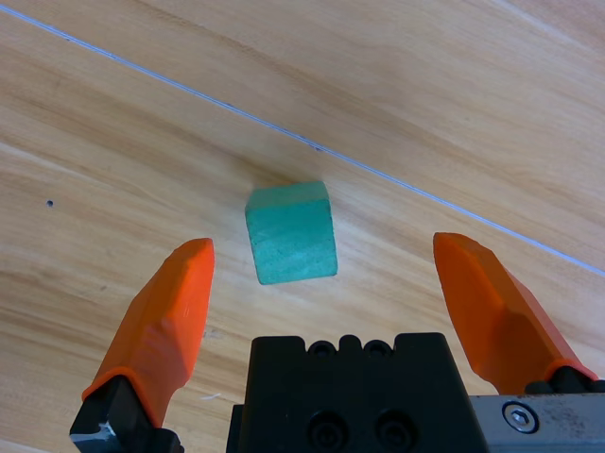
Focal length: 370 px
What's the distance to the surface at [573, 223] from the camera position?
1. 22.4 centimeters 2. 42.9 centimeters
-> 1
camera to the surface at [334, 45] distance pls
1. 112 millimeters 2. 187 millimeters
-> 2
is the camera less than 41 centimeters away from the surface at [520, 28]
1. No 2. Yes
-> 2
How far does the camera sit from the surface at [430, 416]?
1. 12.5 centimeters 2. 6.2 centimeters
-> 2
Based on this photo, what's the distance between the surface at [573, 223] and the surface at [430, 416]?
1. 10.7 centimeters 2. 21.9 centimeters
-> 2
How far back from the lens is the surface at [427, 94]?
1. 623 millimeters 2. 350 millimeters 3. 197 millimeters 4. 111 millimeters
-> 3
